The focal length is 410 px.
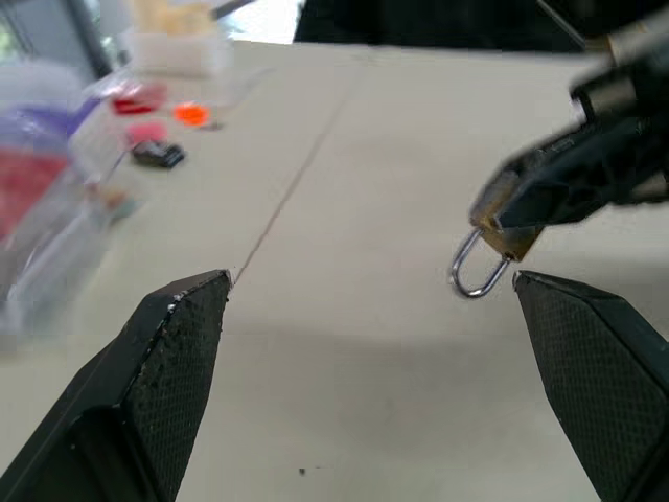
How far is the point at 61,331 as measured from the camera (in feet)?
0.861

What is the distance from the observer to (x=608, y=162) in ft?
0.445

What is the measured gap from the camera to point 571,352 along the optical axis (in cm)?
7.7

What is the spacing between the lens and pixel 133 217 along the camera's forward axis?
13.80 inches

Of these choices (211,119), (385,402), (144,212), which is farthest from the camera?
(211,119)

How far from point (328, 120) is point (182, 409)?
1.441 feet

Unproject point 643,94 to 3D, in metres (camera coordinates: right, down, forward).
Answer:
(0.103, -0.053, 0.136)

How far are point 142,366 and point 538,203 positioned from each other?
0.392 feet

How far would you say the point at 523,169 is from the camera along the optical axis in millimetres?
129

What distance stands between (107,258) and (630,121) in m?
0.332

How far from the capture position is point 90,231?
11.56 inches

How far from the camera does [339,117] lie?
1.566 feet

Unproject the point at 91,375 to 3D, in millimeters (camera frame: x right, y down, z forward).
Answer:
(-36, 18, 60)

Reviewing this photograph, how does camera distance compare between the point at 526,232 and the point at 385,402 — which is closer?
the point at 526,232

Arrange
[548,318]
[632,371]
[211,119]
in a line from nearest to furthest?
[632,371], [548,318], [211,119]

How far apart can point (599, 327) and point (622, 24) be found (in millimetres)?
134

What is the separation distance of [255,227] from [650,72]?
266 millimetres

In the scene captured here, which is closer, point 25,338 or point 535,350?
point 535,350

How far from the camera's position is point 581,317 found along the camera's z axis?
0.074m

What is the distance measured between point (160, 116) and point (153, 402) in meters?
0.506

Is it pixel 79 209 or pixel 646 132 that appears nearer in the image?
pixel 646 132

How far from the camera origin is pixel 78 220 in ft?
0.918

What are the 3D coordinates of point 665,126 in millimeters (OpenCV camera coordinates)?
(111, -43, 136)
